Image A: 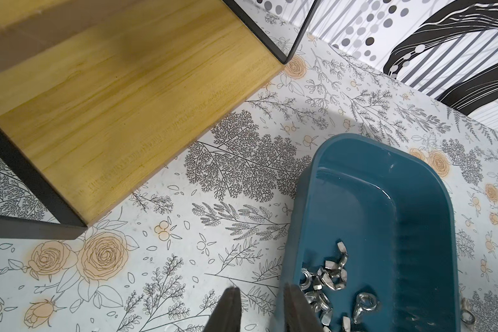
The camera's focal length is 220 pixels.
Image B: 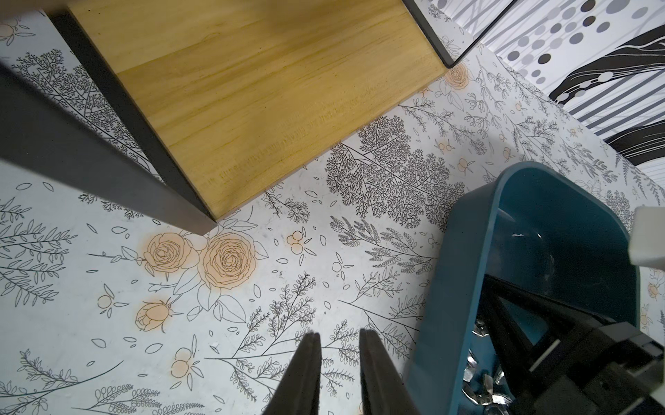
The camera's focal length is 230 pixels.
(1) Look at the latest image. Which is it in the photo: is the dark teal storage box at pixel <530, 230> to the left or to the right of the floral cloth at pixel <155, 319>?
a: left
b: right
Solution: b
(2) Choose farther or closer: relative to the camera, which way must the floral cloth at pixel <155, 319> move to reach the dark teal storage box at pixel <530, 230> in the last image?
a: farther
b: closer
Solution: a
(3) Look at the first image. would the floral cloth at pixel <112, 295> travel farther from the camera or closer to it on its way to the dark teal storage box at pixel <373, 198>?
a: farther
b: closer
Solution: a
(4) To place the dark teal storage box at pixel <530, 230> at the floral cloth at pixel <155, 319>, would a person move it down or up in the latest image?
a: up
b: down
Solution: b
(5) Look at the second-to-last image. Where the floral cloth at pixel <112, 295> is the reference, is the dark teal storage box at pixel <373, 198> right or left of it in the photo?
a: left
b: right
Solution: b
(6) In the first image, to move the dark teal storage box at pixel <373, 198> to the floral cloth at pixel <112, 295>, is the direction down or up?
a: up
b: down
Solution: b
